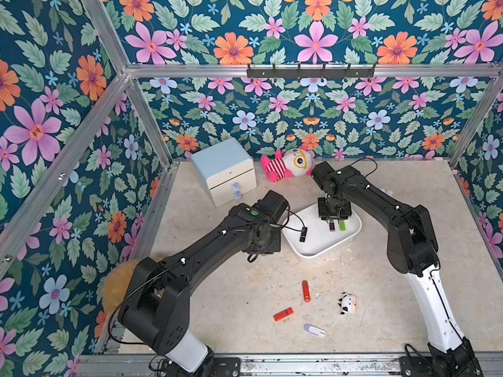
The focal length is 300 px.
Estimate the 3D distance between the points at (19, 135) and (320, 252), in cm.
76.8
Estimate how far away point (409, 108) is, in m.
1.092
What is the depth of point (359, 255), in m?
0.967
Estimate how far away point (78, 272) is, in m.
0.801
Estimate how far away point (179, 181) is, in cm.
116.9
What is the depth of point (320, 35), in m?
0.880
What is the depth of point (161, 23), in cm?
85.9
